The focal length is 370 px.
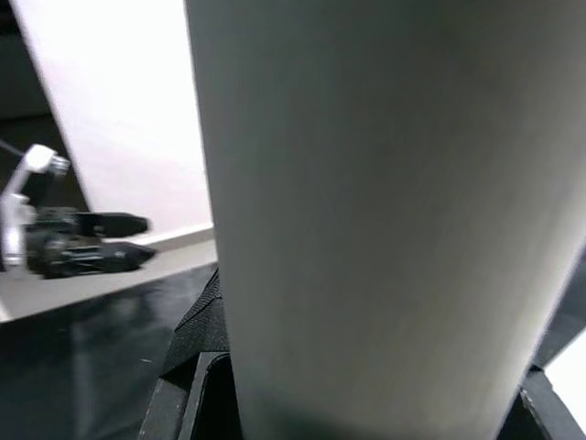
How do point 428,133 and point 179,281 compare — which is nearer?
point 428,133

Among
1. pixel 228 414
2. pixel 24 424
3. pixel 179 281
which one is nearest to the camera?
pixel 228 414

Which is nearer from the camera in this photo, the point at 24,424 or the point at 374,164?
the point at 374,164

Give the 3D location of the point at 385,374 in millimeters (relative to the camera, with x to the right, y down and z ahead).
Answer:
(13, 23, 52)

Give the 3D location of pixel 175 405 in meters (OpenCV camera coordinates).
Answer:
(-0.020, 0.031, 0.059)

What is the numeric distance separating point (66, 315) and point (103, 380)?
9.3 cm

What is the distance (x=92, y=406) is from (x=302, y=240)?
303mm

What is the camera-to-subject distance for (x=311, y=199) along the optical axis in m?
0.044

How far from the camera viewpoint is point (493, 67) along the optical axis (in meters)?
0.036

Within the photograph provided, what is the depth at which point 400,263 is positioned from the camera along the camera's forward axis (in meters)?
0.045

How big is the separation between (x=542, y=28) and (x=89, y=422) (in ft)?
1.076

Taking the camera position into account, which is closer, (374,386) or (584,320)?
(374,386)

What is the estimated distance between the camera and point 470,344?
5.0cm

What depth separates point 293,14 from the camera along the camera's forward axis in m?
0.039

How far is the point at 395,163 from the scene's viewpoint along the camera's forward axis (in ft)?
0.132

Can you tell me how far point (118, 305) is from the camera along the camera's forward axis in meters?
0.357

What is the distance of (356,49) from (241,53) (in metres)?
0.014

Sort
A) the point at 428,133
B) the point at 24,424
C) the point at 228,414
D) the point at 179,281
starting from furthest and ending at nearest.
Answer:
the point at 179,281 → the point at 24,424 → the point at 228,414 → the point at 428,133

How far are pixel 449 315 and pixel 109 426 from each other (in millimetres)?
294

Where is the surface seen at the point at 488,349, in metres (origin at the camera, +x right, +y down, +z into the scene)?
(0.027, 0.019, 0.051)

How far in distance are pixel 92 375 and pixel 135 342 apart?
39 millimetres

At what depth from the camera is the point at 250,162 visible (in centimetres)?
4.7

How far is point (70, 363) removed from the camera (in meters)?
0.299
